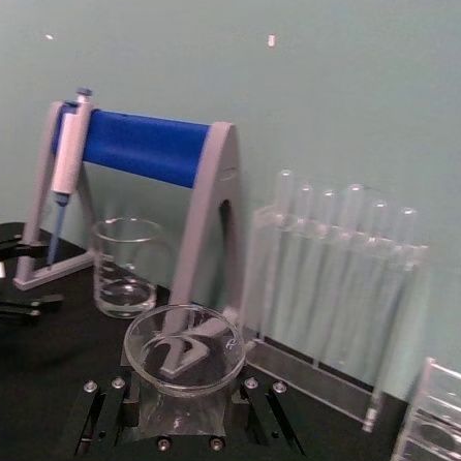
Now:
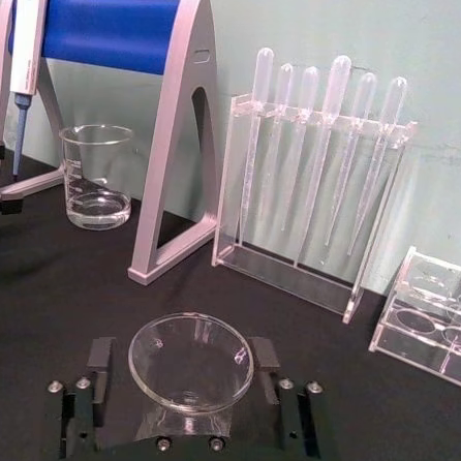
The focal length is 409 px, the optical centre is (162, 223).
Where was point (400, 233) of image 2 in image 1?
[417, 341]
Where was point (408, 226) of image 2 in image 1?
[425, 336]
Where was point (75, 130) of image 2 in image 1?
[107, 222]
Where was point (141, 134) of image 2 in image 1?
[168, 228]
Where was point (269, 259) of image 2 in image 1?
[289, 358]
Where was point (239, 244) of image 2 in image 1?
[260, 340]
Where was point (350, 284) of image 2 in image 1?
[370, 388]
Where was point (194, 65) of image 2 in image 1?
[222, 181]
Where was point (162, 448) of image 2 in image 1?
on the gripper
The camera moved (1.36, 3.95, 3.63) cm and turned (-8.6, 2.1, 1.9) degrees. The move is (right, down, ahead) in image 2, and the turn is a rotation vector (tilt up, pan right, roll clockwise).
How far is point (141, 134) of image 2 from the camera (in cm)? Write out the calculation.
Same point in image 1: (168, 228)
Lens distortion: small
With the camera's turn undone = (168, 228) rotated by (8.6, -2.1, -1.9) degrees = (152, 166)
Shift in y = 166 - 134 = 32 px
Pixels from centre = 166 - 223 = -57 px
Depth = (focal length * move down - pixels from centre * move ahead) / shift = (409 * 3.95 - (-57) * 3.63) / 32 = (1615.55 - (-206.91)) / 32 = 1822.46 / 32 = 57.0 cm
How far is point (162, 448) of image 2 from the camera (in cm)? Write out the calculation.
Same point in image 1: it moves with the camera, so can't triangulate
Depth by eye ≈ 10.1 cm
